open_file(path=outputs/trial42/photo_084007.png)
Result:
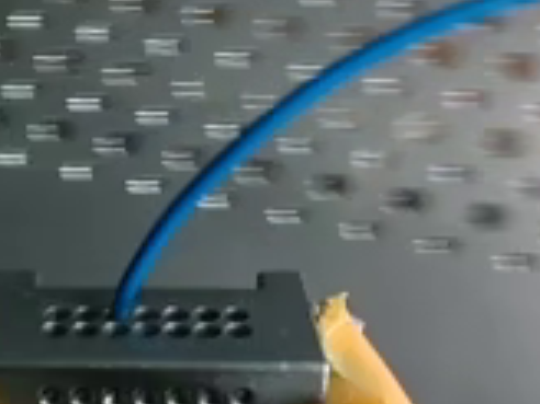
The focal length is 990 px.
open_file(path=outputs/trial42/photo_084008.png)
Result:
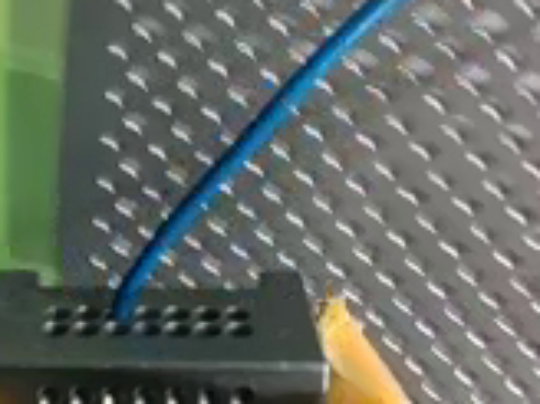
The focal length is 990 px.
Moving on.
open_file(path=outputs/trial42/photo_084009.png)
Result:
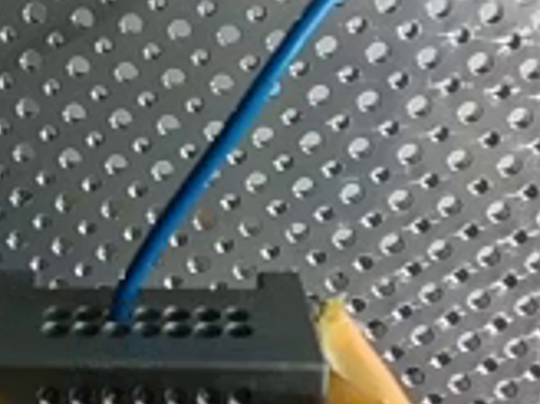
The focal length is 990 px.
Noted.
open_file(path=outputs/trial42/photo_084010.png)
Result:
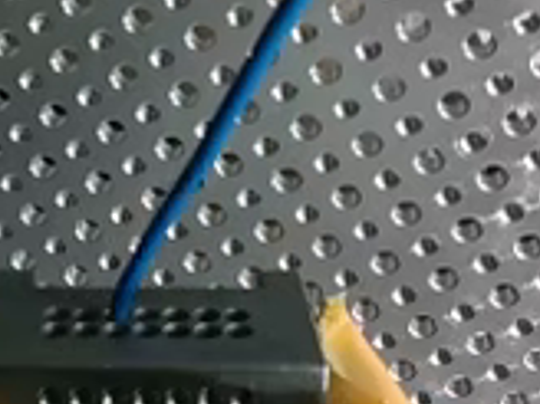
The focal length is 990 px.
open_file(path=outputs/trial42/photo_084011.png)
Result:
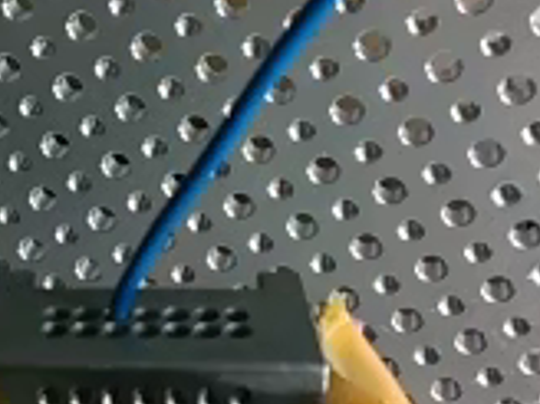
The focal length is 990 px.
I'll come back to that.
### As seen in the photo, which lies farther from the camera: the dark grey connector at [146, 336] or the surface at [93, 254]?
The surface at [93, 254].

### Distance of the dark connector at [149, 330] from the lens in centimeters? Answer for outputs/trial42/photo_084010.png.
Approximately 12.2 cm.

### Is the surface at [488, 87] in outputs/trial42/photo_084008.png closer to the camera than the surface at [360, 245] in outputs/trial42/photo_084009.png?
Yes.

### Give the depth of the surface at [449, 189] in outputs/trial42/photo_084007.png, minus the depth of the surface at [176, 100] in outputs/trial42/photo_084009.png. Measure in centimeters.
-13.6 cm.

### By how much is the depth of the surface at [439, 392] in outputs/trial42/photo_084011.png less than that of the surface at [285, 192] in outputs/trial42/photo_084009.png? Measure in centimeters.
9.2 cm.

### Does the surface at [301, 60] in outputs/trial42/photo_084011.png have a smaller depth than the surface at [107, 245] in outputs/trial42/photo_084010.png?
Yes.

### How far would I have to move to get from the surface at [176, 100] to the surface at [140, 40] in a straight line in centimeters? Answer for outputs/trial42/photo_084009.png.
Approximately 2.9 cm.

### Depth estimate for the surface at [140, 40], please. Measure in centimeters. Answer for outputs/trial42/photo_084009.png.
Approximately 40.0 cm.

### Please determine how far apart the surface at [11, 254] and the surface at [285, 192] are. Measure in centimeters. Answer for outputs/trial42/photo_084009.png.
Approximately 12.3 cm.

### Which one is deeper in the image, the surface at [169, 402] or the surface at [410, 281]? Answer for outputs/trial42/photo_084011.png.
The surface at [410, 281].

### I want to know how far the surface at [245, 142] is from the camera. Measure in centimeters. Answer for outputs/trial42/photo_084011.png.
Approximately 29.6 cm.

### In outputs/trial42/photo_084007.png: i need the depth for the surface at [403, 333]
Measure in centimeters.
Approximately 28.0 cm.

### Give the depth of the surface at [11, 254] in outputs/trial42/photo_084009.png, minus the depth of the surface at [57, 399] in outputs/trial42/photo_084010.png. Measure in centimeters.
30.9 cm.

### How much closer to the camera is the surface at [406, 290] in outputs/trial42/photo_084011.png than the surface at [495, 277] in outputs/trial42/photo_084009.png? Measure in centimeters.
12.7 cm.

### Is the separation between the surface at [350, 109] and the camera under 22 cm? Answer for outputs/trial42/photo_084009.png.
No.

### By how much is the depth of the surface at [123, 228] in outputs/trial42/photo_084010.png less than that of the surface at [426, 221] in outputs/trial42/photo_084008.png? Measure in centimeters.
5.8 cm.

